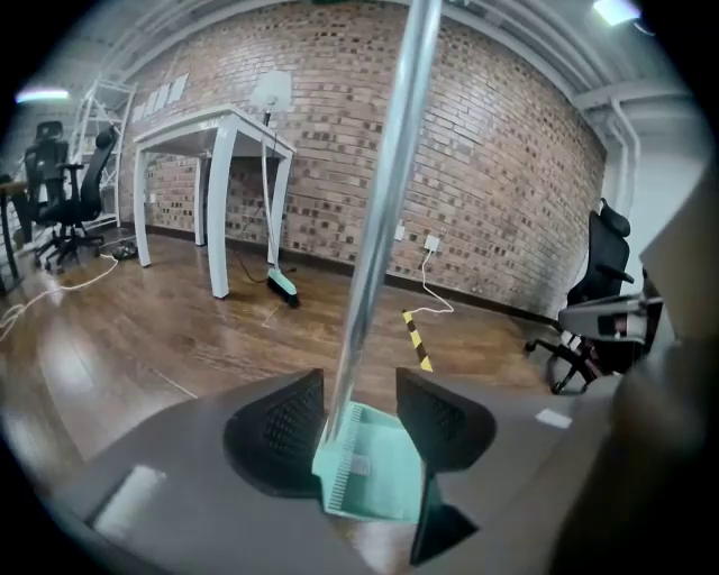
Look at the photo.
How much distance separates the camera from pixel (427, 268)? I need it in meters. That's 1.155 m.
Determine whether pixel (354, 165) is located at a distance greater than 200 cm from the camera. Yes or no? no
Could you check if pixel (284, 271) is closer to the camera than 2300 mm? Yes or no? yes
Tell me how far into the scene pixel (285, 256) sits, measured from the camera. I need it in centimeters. 114.9 cm from the camera.
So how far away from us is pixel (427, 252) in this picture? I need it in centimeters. I'd say 110.2 cm.
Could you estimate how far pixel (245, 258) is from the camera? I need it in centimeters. Looks like 106.2 cm.
